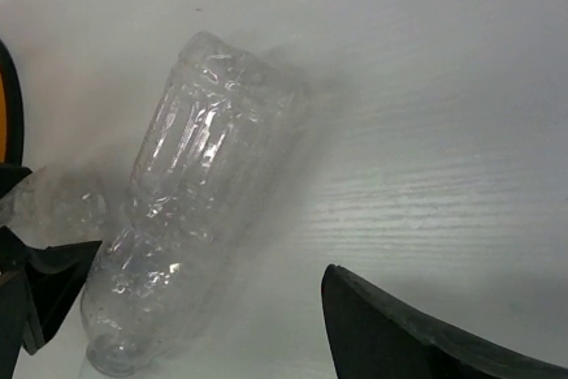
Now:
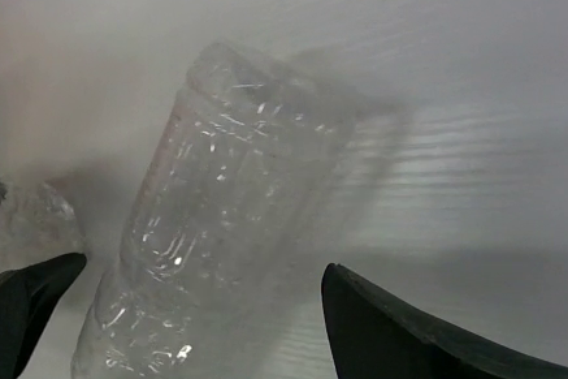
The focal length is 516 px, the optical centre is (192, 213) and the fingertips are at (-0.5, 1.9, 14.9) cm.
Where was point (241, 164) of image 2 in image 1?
[218, 118]
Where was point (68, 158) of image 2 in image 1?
[85, 155]
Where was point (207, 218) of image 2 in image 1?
[192, 162]
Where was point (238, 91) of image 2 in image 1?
[214, 60]
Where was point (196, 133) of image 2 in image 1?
[184, 94]
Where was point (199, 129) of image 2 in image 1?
[186, 91]
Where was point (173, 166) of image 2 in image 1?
[167, 120]
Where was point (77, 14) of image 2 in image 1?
[100, 37]
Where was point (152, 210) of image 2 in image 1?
[150, 156]
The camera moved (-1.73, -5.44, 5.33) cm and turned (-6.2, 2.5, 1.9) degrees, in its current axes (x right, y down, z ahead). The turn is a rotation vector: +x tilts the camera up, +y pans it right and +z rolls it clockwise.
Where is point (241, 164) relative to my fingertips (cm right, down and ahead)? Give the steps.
In image 1: (218, 118)
Lens distortion: small
Corrected for the turn = (218, 118) rotated by (6.2, -2.5, -1.9) degrees = (192, 59)
Parallax in y = 59 - 164 = -105 px
Pixels from centre = 59 - 213 = -154 px
Depth = (focal length · move down - pixels from centre · move ahead) / parallax = (516 · (-5.44) - (-154) · 5.33) / (-105) = (-2807.04 - (-820.82)) / (-105) = -1986.22 / (-105) = 18.9 cm
Right of the camera = (x - centre x) · depth / focal length = (241 - 192) · 18.9 / 516 = 1.8 cm
Down from the camera = (y - centre y) · depth / focal length = (164 - 213) · 18.9 / 516 = -1.8 cm
From the fingertips = (right, down, depth) - fingertips = (1.8, -1.8, 18.9) - (-0.5, 1.9, 14.9) = (2.3, -3.7, 4.0) cm
Would the fingertips close on that exact spot? no
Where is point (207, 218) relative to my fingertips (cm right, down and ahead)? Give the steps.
In image 1: (192, 162)
Lens distortion: small
Corrected for the turn = (192, 162) rotated by (6.2, -2.5, -1.9) degrees = (167, 105)
Parallax in y = 105 - 218 = -113 px
Pixels from centre = 105 - 213 = -108 px
Depth = (focal length · move down - pixels from centre · move ahead) / parallax = (516 · (-5.44) - (-108) · 5.33) / (-113) = (-2807.04 - (-575.64)) / (-113) = -2231.4 / (-113) = 19.7 cm
Right of the camera = (x - centre x) · depth / focal length = (207 - 192) · 19.7 / 516 = 0.6 cm
Down from the camera = (y - centre y) · depth / focal length = (218 - 213) · 19.7 / 516 = 0.2 cm
From the fingertips = (right, down, depth) - fingertips = (0.6, 0.2, 19.7) - (-0.5, 1.9, 14.9) = (1.1, -1.7, 4.8) cm
Would the fingertips close on that exact spot? no
